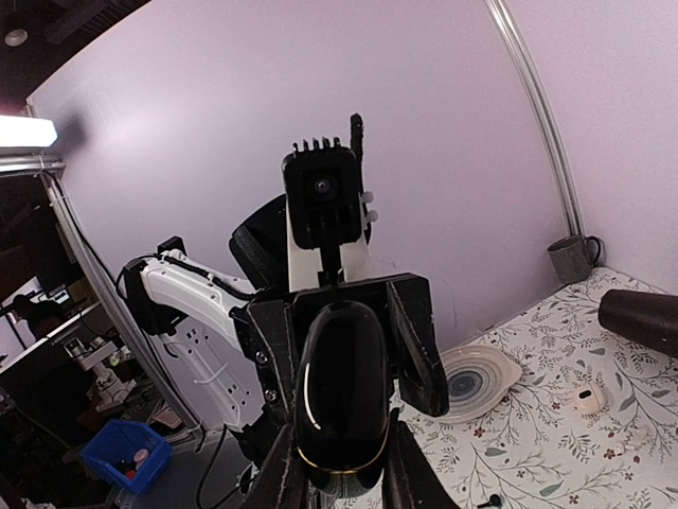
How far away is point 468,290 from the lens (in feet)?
2.479

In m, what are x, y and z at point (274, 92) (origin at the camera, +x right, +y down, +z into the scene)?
(-0.123, -0.300, 0.627)

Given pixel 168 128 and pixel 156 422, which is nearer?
pixel 168 128

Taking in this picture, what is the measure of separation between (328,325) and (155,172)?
2.231 ft

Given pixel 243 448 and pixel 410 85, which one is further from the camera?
pixel 410 85

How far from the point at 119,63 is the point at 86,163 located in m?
0.222

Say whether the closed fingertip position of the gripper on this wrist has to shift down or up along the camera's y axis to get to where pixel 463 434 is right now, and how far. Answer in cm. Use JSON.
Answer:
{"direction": "down", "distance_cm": 23.2}

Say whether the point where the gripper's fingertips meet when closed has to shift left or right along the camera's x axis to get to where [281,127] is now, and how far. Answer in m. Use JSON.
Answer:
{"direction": "left", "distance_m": 0.112}

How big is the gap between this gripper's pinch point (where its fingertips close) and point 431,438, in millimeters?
513

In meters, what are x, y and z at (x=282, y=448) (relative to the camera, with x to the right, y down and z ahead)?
(-0.013, 0.045, 0.074)

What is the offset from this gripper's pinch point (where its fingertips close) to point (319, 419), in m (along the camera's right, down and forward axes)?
(-0.006, -0.016, -0.020)

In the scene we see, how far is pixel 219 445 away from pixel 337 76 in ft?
2.668

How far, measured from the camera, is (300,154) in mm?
171

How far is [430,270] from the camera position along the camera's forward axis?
0.738 meters

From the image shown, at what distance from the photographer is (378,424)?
74 mm

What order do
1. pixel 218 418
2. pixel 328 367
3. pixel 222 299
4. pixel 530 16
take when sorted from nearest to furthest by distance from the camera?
pixel 328 367, pixel 222 299, pixel 530 16, pixel 218 418

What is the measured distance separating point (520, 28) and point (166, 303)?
32.16 inches

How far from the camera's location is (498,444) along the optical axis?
0.442 m

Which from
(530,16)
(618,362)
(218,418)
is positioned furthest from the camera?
(218,418)

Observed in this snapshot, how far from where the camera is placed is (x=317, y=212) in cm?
18.4

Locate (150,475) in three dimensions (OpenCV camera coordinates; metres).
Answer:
(-0.429, 0.505, 0.633)

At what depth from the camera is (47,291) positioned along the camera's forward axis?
689 millimetres

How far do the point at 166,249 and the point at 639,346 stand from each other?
748 mm

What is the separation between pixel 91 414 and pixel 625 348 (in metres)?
1.684

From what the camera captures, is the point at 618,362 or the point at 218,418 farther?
the point at 218,418

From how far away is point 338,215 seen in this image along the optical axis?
0.187 m

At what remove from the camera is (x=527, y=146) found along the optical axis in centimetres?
69.2
